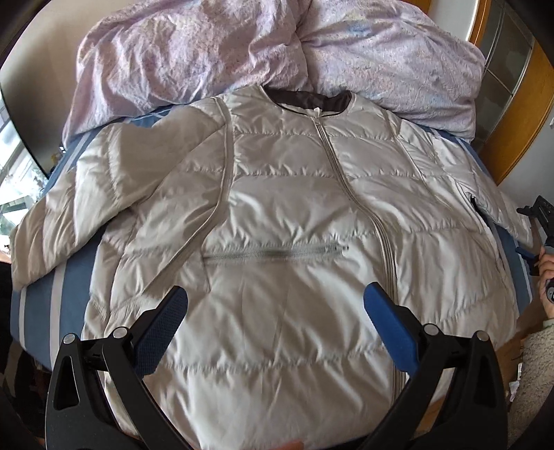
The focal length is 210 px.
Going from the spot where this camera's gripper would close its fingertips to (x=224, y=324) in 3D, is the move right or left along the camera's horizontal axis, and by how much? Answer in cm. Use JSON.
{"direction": "left", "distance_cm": 3.7}

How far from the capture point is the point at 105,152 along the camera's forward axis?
216 millimetres

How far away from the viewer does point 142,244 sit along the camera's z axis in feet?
0.595

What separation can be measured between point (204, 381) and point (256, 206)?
15.9 centimetres

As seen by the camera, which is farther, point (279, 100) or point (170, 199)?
point (279, 100)

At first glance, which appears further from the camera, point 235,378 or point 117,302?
point 117,302

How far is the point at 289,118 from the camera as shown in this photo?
0.320 metres

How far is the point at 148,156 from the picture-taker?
230 millimetres

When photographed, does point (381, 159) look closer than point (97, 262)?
No

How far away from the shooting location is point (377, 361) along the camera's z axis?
0.443 feet

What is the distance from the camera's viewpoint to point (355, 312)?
154mm

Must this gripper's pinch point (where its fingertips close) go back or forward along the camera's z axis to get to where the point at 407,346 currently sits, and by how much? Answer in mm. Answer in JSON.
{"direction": "back", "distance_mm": 71}

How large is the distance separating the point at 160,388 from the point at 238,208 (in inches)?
7.06

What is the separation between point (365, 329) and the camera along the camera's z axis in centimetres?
14.7

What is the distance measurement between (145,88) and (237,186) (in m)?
0.328

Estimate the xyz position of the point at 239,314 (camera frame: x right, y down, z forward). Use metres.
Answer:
(-0.027, 0.064, 0.143)

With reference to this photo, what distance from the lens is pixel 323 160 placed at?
0.888 feet

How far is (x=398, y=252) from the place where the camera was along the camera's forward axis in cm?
17.7

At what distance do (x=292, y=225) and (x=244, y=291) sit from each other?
7.1 centimetres

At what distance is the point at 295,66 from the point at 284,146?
21.0 centimetres

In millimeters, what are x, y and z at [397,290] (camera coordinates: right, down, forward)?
(110, 59, 165)

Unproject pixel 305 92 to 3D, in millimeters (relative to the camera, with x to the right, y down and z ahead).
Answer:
(58, -260, 355)

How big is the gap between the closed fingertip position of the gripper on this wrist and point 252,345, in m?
0.053

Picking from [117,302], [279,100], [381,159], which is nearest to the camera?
[117,302]

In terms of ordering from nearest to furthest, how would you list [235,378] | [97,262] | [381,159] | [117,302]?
[235,378]
[117,302]
[97,262]
[381,159]

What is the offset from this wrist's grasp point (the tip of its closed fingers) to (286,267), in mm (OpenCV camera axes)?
(8, 0, 43)

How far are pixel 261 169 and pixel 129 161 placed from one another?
0.554 feet
